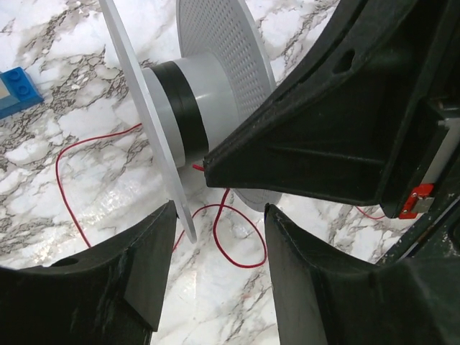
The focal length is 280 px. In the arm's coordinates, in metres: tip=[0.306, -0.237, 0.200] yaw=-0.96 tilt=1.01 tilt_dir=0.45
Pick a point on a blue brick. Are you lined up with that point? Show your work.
Blue brick: at (18, 86)
Where the gripper would land if lowered straight down: (187, 210)
Offset right in the picture: about -0.168 m
Offset up in the picture: about 0.120 m
Picture right, in the arm's axes = (cos(yaw), sin(yaw)) = (cos(-0.96), sin(-0.96)) = (0.574, -0.819)
Picture up, in the arm's axes = (-sin(yaw), cos(yaw)) = (0.819, 0.574)
Move = offset right * picture right + offset up * picture up = -0.168 * (0.574, -0.819) + 0.120 * (0.819, 0.574) = (0.002, 0.206) m
New position = tip + move = (0.306, -0.237) + (0.002, 0.206) = (0.308, -0.031) m
Distance to move = sqrt(0.002^2 + 0.206^2) = 0.206 m
Lined up (within 0.02 m)? 0.206 >= 0.02, so no
